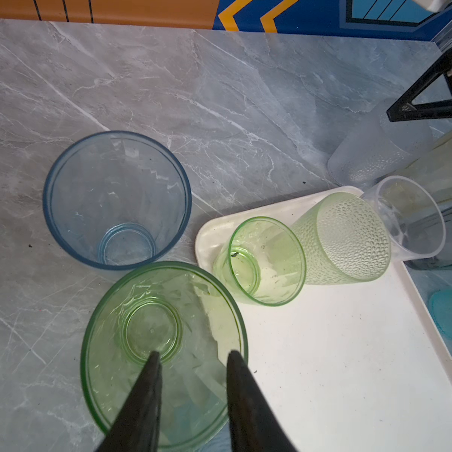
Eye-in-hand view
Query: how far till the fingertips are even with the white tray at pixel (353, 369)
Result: About 12.3cm.
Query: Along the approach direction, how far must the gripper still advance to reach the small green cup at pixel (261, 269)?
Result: About 17.4cm.
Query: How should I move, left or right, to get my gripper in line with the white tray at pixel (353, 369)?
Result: Right.
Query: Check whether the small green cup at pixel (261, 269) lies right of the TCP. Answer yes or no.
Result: Yes.
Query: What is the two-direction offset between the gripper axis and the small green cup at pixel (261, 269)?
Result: Right: 7.8cm; down: 8.8cm.
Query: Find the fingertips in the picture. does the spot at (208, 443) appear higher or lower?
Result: Lower.
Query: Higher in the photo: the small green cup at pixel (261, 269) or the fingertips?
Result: The small green cup at pixel (261, 269).
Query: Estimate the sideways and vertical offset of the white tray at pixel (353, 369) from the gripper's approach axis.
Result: Right: 18.2cm; down: 18.1cm.
